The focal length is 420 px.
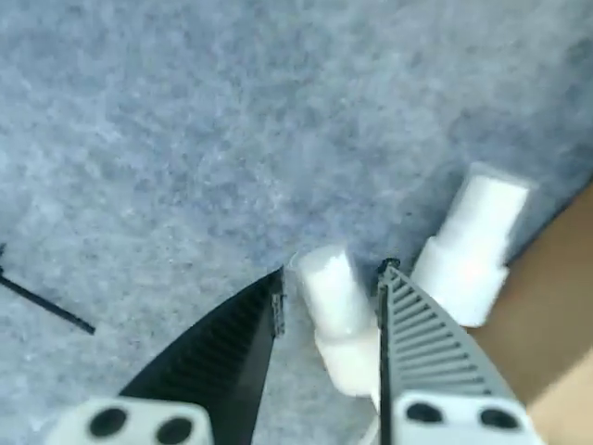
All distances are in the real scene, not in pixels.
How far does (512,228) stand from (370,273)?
0.04 m

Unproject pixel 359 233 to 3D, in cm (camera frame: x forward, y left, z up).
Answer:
(12.4, -1.9, -0.3)

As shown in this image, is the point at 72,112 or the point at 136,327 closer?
the point at 72,112

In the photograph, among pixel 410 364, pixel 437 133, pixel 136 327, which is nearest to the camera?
pixel 410 364

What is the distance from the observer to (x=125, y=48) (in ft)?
0.36

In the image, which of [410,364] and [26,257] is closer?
[410,364]

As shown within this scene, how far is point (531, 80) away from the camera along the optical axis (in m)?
0.11

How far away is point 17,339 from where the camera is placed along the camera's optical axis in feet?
0.45

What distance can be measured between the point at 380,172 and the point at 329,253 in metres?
0.03

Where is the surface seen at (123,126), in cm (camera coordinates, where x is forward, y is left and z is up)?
(11.5, 4.7, 2.6)

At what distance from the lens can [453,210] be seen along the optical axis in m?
0.12

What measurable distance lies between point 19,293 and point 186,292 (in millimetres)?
50

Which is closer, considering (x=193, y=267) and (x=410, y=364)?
(x=410, y=364)

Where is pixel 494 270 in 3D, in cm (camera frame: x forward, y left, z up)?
(10.6, -5.0, -1.2)

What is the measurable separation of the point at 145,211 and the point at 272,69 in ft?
0.18

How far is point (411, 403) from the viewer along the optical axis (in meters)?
0.08

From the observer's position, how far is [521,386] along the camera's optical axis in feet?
0.32

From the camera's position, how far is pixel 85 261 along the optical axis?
12.8 cm

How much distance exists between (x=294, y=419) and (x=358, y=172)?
89 millimetres

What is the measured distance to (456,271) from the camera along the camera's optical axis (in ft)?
0.35

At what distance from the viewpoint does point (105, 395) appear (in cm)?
14.3

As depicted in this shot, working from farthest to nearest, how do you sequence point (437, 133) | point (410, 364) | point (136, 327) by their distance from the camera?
1. point (136, 327)
2. point (437, 133)
3. point (410, 364)
